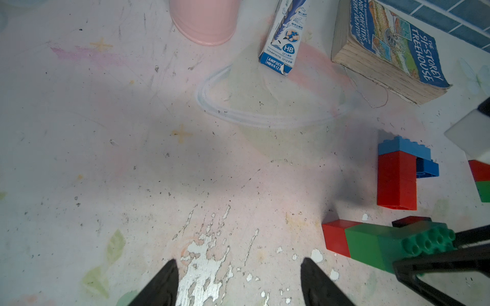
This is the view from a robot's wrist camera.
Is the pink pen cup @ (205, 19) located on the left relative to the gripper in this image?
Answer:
yes
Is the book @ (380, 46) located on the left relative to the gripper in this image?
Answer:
no
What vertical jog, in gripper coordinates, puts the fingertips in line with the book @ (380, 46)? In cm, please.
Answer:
up: 12.1 cm
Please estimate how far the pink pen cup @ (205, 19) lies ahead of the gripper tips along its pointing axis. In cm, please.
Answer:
19.6 cm
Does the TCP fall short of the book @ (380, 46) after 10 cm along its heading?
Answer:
yes
